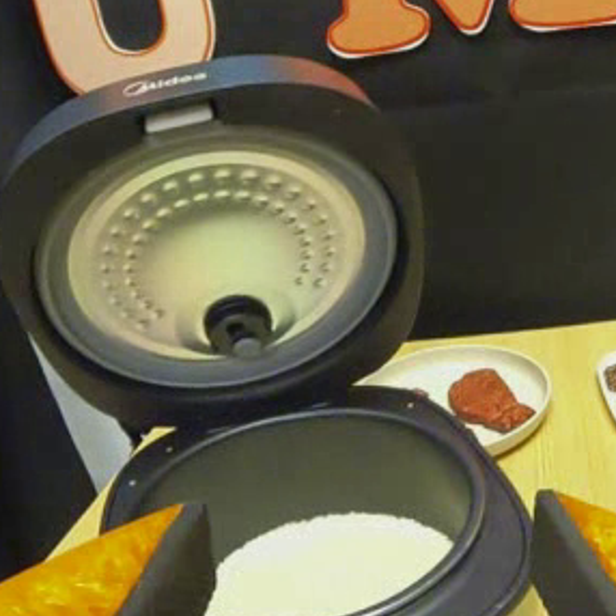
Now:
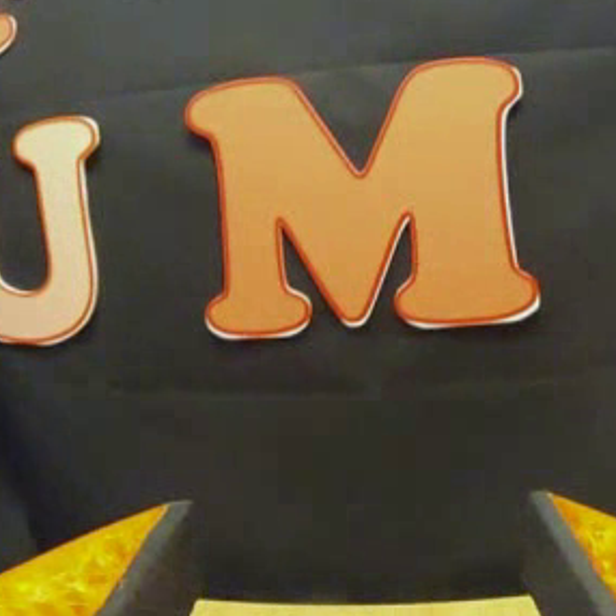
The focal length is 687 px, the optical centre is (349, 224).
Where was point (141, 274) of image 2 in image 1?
[256, 12]
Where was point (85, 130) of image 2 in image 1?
out of view
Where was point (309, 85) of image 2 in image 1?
out of view
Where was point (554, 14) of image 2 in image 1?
out of view
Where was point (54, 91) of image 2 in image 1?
out of view
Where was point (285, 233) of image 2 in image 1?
out of view
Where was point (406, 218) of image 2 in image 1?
out of view
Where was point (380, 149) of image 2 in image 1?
out of view
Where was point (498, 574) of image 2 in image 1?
out of view
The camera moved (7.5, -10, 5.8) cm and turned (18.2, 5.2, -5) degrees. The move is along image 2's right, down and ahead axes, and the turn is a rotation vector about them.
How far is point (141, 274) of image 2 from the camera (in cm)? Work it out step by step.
Same point in image 1: (256, 12)
Lens distortion: too large to triangulate
Estimated depth ≈ 76.0 cm
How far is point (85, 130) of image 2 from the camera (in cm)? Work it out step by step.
Same point in image 1: out of view, so can't triangulate
Estimated depth ≈ 76.4 cm
